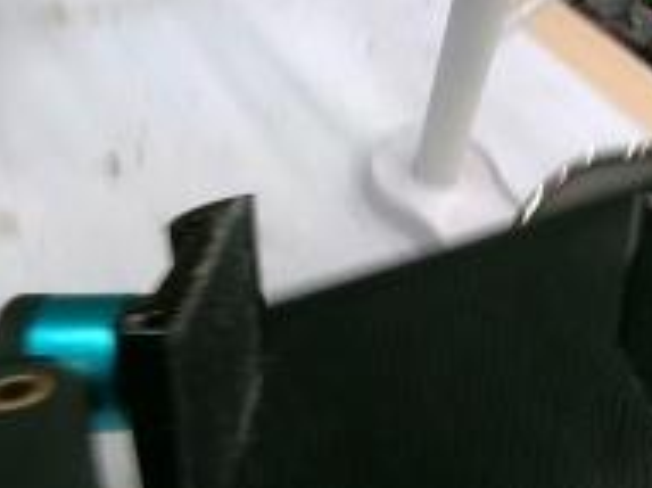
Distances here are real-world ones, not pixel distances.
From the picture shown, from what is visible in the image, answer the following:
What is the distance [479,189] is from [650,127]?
12.9cm

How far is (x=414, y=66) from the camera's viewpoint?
1.306 feet

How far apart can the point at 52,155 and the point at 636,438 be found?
0.267 meters

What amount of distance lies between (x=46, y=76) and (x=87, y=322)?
311mm

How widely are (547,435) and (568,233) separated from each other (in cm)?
6.4

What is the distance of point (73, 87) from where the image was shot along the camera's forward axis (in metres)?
0.362

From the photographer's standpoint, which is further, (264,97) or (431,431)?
(264,97)

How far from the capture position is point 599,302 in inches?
7.25

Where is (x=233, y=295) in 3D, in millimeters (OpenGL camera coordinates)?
(-12, -7, -99)

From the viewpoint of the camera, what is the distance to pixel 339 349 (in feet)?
0.557

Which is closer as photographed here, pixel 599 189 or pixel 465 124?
pixel 599 189

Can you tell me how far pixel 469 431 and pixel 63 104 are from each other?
0.879ft

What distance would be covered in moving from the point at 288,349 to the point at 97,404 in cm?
8.8

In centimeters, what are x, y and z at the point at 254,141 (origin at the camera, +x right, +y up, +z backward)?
(-3.2, 4.6, -34.7)

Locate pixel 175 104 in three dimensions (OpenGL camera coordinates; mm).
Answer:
(-70, 65, -360)

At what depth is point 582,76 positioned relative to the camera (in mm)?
408

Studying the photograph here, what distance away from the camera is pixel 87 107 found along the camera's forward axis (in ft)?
1.159

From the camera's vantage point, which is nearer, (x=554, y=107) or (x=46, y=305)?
(x=46, y=305)

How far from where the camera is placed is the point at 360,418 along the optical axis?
0.520ft

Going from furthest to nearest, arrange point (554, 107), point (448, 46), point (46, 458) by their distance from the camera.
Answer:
point (554, 107)
point (448, 46)
point (46, 458)

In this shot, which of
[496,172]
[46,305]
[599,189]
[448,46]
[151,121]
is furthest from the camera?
[151,121]

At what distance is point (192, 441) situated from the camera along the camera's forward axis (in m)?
0.082

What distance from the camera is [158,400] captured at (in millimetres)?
79
